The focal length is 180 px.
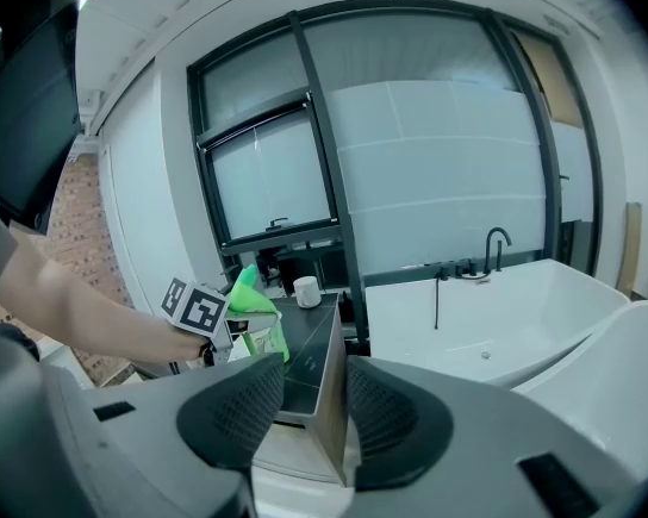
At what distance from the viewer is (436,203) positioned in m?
0.988

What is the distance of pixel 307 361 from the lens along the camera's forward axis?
0.365m

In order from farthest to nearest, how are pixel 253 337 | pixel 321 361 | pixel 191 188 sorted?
pixel 191 188 > pixel 321 361 > pixel 253 337

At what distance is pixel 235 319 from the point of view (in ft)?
0.868

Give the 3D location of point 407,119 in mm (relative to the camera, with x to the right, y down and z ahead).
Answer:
(505, -836, 878)

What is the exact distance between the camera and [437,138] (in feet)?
2.879

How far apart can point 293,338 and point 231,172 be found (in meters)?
1.217

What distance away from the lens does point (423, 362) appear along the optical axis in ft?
3.247

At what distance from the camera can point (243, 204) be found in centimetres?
118.1

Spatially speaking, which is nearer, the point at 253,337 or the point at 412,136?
the point at 253,337

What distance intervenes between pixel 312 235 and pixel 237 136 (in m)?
0.871

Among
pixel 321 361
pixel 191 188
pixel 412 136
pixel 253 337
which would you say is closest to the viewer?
pixel 253 337

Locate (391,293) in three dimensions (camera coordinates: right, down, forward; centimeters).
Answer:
(39.7, 20.0, 100.9)

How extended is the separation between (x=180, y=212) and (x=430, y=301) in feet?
5.352

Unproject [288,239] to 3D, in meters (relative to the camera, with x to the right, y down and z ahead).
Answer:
(-0.221, -0.121, 1.113)

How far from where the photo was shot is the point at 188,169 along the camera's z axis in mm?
996

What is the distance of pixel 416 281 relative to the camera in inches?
40.85

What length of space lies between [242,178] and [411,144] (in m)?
1.108

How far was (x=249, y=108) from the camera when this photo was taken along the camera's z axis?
0.910m

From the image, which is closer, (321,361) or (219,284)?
(321,361)

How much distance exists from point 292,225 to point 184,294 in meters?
0.992

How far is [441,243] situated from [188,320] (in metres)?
1.280

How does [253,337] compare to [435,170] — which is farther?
[435,170]
